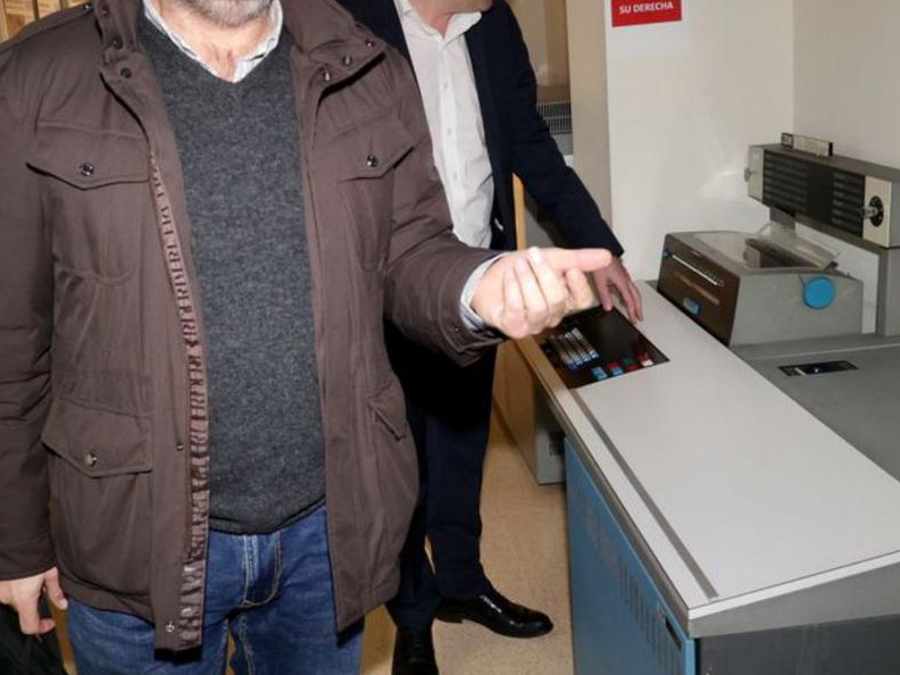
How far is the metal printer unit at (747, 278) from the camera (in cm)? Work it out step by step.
Opposite edges: (667, 301), (860, 281)
True span ≈ 37.0 cm
Span in the image = sqrt((860 - 667)^2 + (301 - 281)^2) = 194 px
Focal length ≈ 1010 px
Distance = focal length * true span / span in the image = 1010 * 37.0 / 194 = 192.6 cm
